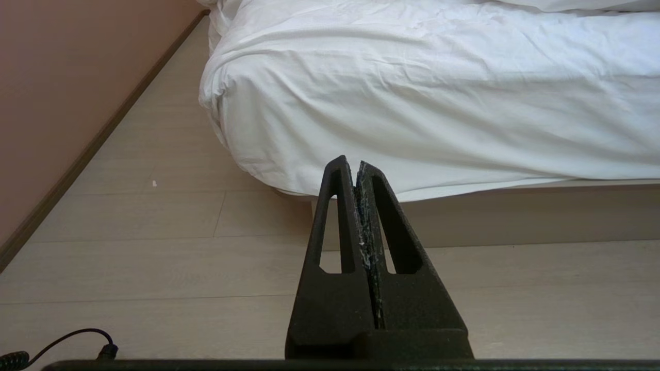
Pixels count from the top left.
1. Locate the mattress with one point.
<438, 103>
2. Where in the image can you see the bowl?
Not visible.
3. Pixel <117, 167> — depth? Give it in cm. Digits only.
122.2
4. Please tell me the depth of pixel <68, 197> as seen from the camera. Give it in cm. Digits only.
111.6
